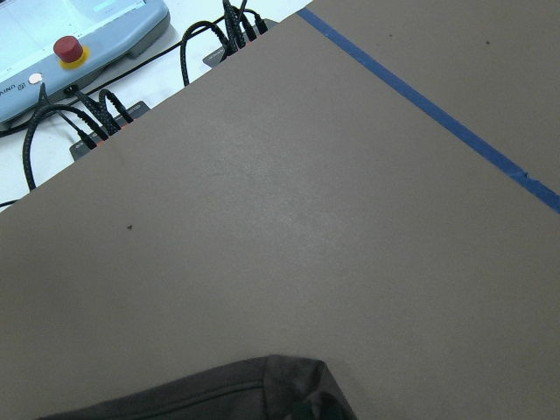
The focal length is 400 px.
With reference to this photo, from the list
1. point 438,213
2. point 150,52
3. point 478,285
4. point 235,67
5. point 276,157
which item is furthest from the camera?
point 150,52

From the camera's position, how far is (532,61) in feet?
0.970

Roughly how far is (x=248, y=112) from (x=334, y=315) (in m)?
0.164

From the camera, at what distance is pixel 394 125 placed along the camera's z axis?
287 mm

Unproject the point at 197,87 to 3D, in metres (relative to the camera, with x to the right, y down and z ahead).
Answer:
(-0.068, -0.098, 0.327)

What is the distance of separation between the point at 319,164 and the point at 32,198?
0.212 meters

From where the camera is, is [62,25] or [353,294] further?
[62,25]

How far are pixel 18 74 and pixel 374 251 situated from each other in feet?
1.519

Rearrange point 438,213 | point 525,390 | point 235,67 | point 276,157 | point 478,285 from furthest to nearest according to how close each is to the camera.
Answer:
point 235,67, point 276,157, point 438,213, point 478,285, point 525,390

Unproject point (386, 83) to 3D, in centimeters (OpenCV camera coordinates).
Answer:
(7.9, -9.4, 30.4)

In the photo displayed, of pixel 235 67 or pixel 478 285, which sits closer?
pixel 478 285

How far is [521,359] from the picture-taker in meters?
0.211

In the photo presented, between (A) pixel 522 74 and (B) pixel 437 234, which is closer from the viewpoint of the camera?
(B) pixel 437 234

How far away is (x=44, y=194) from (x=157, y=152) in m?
0.089

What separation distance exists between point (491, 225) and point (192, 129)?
21.6 cm

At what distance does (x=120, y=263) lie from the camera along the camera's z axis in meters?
0.266

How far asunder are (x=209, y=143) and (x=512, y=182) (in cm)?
20.7

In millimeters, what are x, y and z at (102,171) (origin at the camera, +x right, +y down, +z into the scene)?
(-133, -28, 301)

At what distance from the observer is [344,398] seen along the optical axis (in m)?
0.213

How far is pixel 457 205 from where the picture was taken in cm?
25.4

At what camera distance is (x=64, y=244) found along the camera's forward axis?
0.911 ft

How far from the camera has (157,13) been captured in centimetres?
48.4

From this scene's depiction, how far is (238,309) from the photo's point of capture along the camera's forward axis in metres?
0.243
